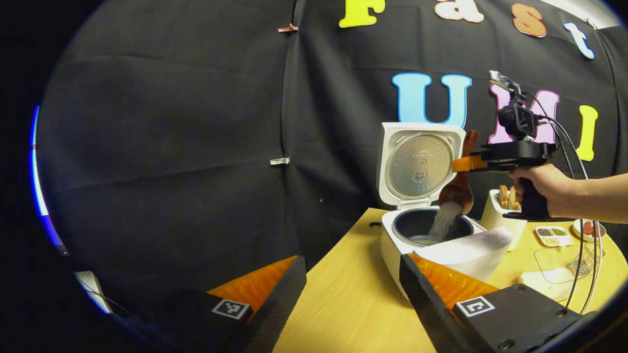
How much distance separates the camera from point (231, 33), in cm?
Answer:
59.7 cm
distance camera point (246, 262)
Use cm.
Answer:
84.2 cm
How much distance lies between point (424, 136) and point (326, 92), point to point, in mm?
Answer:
582 mm
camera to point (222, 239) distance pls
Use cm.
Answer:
73.5 cm
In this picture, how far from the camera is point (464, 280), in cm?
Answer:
8.5 cm
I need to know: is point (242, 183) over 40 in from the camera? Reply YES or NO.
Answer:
NO
